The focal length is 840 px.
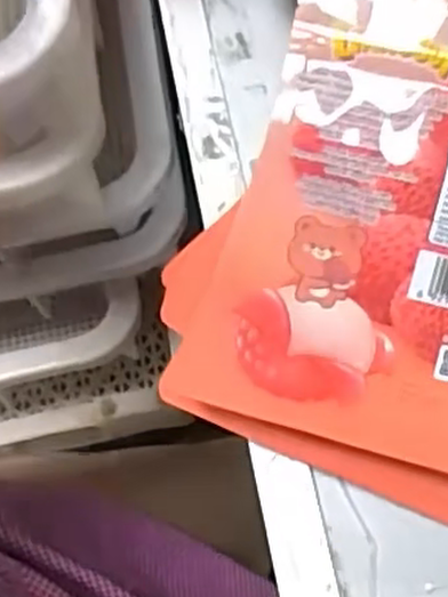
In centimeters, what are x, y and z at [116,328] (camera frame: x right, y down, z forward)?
(-7.5, 2.2, 59.8)

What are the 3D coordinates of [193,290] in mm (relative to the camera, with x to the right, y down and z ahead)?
(-13, -3, 382)

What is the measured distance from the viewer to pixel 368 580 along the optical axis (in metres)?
0.34

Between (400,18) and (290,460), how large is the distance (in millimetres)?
205

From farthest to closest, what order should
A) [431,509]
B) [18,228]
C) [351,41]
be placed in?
[18,228] > [351,41] > [431,509]

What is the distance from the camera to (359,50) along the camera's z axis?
39.8 centimetres

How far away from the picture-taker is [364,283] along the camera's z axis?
14.52 inches

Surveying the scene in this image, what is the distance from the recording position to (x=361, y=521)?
349 millimetres

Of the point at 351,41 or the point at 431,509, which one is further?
the point at 351,41

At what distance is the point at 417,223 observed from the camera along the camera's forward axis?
379mm

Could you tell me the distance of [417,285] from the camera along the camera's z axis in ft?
1.20

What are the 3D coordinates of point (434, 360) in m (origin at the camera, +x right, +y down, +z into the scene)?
(0.089, 0.026, 0.347)

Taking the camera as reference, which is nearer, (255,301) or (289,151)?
(255,301)

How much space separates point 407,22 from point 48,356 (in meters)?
0.33

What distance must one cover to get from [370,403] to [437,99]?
14.6 centimetres

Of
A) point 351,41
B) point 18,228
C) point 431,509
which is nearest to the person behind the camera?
point 431,509

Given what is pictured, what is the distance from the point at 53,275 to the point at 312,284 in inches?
9.89

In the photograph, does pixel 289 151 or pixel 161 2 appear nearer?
pixel 289 151

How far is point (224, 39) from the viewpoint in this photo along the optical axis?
0.50 metres

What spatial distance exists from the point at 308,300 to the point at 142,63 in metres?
0.26

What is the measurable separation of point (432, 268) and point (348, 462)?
0.09 m

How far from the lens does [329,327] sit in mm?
356

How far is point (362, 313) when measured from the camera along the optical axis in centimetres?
35.9
